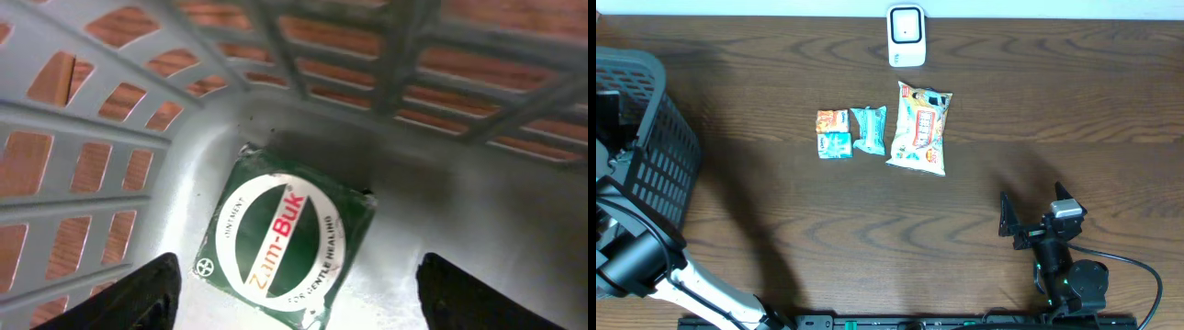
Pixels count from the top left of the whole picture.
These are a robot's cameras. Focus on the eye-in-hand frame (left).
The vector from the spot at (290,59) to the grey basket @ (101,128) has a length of 7.9 centimeters.
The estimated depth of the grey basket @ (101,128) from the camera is 11.5 centimeters.
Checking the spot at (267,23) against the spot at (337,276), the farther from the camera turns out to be the spot at (337,276).
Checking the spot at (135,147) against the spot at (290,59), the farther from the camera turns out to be the spot at (135,147).
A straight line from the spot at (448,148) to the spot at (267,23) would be 9.0 centimeters long.
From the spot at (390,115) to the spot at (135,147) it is 11.1 centimeters.
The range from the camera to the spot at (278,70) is 11.1 centimeters.
